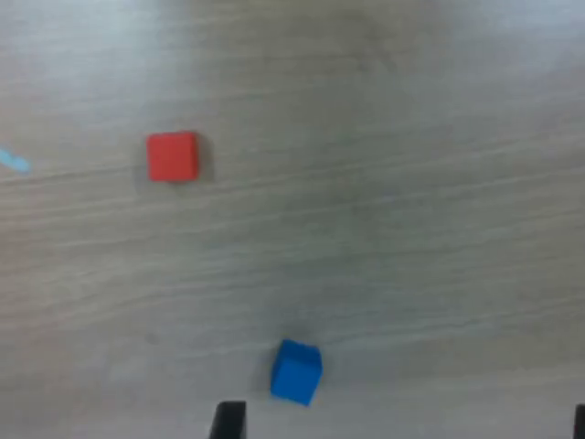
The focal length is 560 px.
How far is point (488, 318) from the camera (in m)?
0.357
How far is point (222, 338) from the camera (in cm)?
35.7
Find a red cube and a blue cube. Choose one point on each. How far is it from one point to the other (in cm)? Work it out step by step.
Red cube: at (174, 157), depth ≈ 30.8 cm
Blue cube: at (295, 371), depth ≈ 33.2 cm
Gap in the image plane ≈ 14.1 cm
Depth gap = 33.2 − 30.8 = 2.4 cm
Total distance = √(gap in the image plane² + depth gap²) = √(14.1² + 2.4²) = 14.3 cm
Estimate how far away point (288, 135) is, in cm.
33.3
